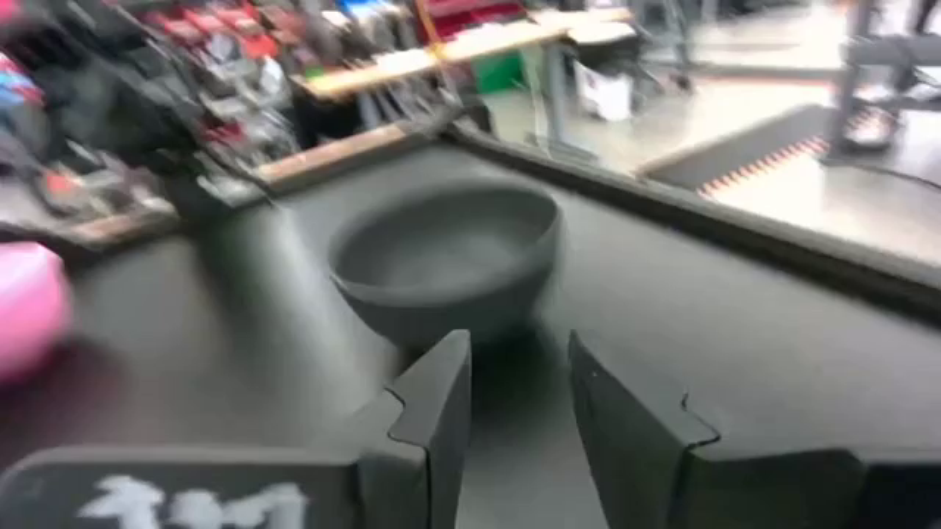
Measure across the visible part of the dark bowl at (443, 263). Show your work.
True span ≈ 13.4 cm
Edge pixels: (332, 274), (555, 257)
Span in pixels = √((555 − 332)² + (274 − 257)²) = 224 px
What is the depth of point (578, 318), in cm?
32.6
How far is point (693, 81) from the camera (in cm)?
384.5
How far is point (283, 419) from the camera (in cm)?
29.2
